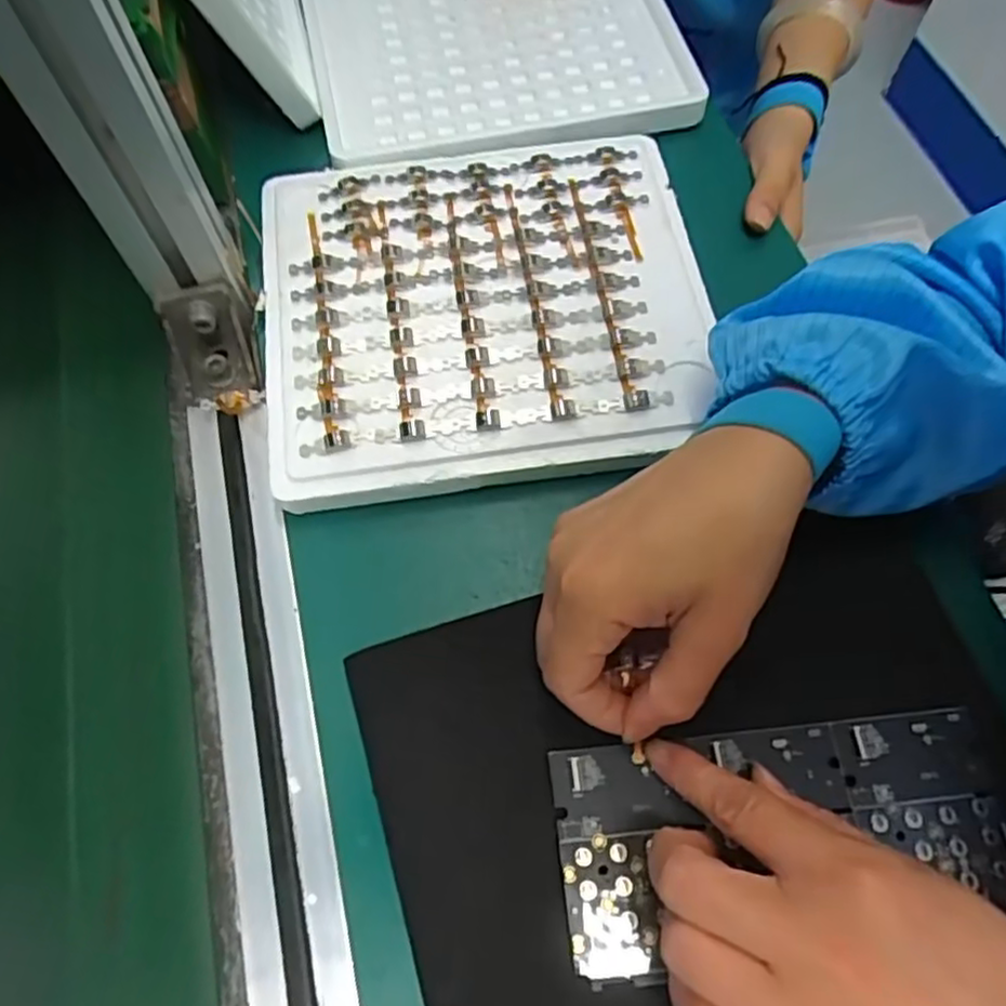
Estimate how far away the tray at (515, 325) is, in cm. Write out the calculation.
Edges: (264, 322), (713, 322)
Actual size ≈ 23.1 cm
Size in pixels = 713 - 264 = 449 px
Focal length ≈ 720 px
Depth = focal length · actual size / size in pixels = 720 · 23.1 / 449 = 37.0 cm
